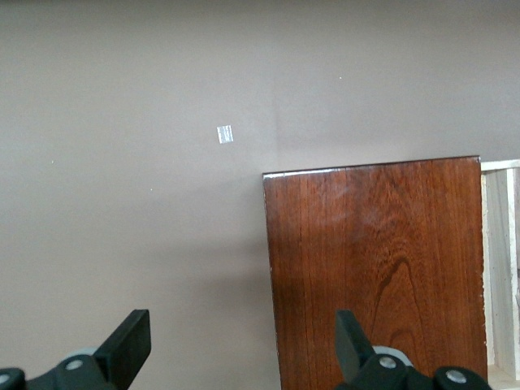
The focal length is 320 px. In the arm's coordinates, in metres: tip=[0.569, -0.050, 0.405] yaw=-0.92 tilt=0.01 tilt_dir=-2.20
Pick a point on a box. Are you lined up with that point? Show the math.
Box: at (374, 269)
Going straight down, the gripper lands at: (256, 210)
Gap right in the image ≈ 0.142 m
Gap up in the image ≈ -0.044 m
Image right, in the arm's axes = (cos(yaw), sin(yaw)) = (cos(-0.92), sin(-0.92)) = (0.606, -0.796)
Image up, in the arm's axes = (-sin(yaw), cos(yaw)) = (0.796, 0.606)
Move = gap right × image right + gap up × image up = 0.142 × (0.606, -0.796) + (-0.044) × (0.796, 0.606) = (0.051, -0.140) m
Goal = tip + move = (0.569, -0.050) + (0.051, -0.140) = (0.620, -0.190) m
Length of the move = √(0.051² + (-0.140)²) = 0.149 m
Lined up (within 0.02 m)? 0.149 ≥ 0.02, so no
